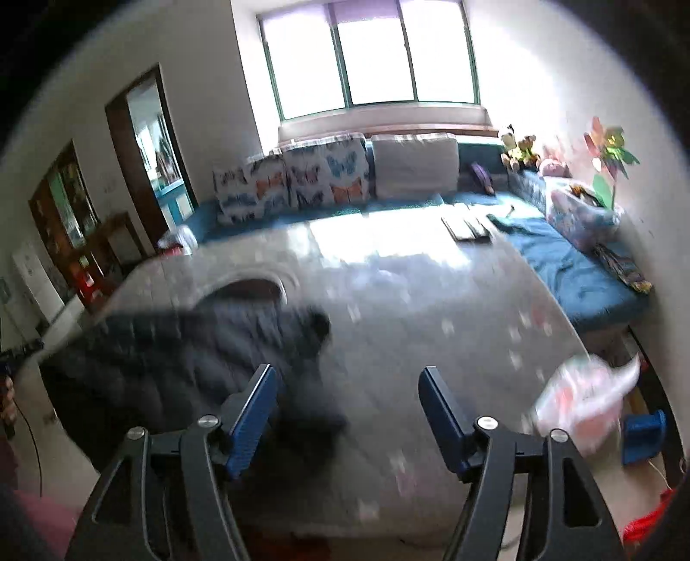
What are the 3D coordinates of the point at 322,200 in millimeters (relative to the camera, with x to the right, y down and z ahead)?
(-157, -670, 1725)

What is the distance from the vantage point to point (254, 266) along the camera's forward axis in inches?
22.97

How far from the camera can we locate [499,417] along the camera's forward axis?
0.228 meters

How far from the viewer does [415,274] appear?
0.451 metres

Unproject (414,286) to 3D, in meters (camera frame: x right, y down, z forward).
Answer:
(0.113, -0.021, 0.426)

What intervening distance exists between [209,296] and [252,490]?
42.1 cm

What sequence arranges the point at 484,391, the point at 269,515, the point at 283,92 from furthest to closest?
the point at 283,92 → the point at 484,391 → the point at 269,515

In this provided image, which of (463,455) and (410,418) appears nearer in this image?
(463,455)

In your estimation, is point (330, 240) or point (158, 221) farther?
point (158, 221)

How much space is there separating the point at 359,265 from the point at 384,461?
1.179 feet

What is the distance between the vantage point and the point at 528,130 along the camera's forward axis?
1461 mm

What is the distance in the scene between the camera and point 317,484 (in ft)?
0.703

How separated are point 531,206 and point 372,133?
1.403 meters

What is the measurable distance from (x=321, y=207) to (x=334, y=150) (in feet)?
1.368

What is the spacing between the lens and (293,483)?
0.216 m

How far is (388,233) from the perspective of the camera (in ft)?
1.940

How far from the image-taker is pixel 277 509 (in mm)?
193

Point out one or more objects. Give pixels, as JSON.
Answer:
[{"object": "jacket", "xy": [173, 358]}, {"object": "pink-and-white bag", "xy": [582, 401]}]
